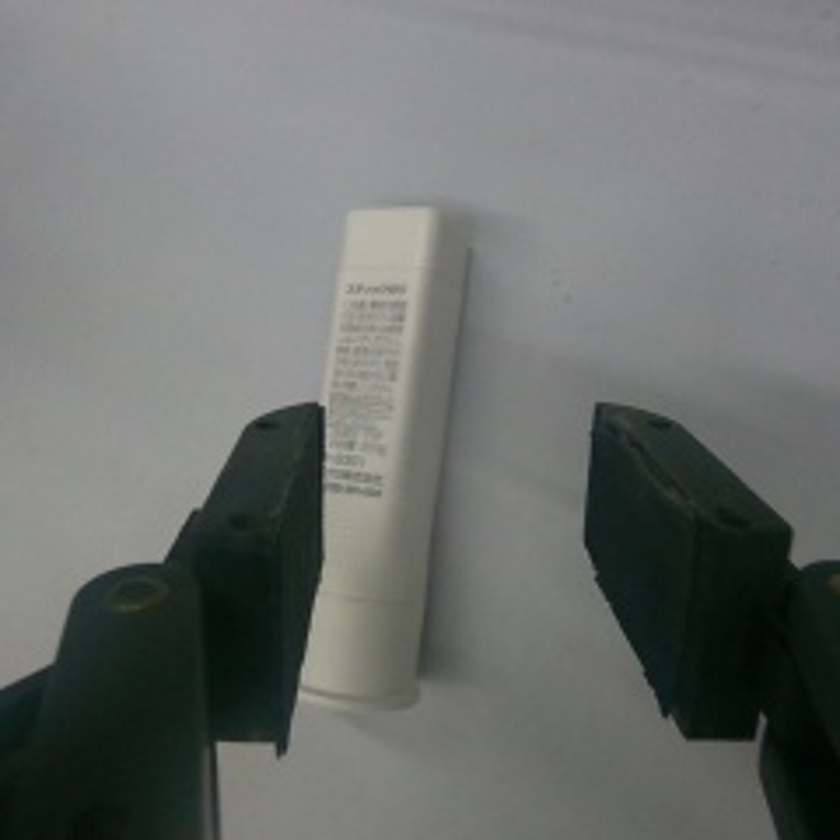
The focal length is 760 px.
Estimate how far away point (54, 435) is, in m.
0.20
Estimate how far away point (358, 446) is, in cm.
14.9
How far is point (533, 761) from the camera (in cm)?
13.9
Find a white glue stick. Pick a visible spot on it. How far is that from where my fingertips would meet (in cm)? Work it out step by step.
Where the fingertips would meet: at (450, 463), depth ≈ 11.2 cm
White glue stick: at (404, 257), depth ≈ 15.0 cm
Ahead = object depth - fingertip depth = 15.0 - 11.2 = 3.8 cm
Right of the fingertips ≈ -0.6 cm
Down from the fingertips ≈ -3.8 cm
Distance = sqrt(ahead^2 + right^2 + down^2) = sqrt(3.8^2 + (-0.6)^2 + (-3.8)^2) = 5.4 cm
